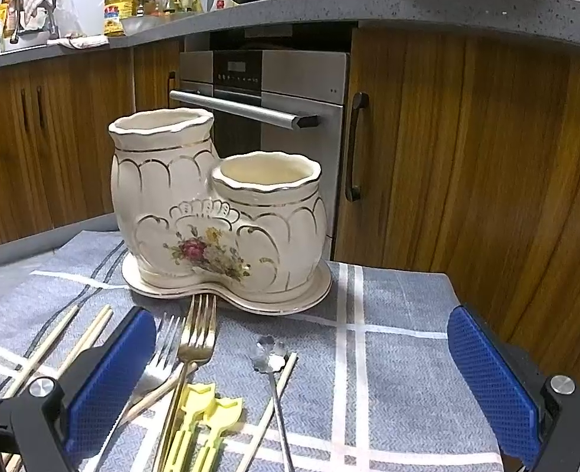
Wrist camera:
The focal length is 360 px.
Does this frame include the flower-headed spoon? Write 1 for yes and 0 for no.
1
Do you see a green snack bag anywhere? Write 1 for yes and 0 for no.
0
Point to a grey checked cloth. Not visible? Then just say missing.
(392, 390)
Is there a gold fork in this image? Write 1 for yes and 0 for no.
1
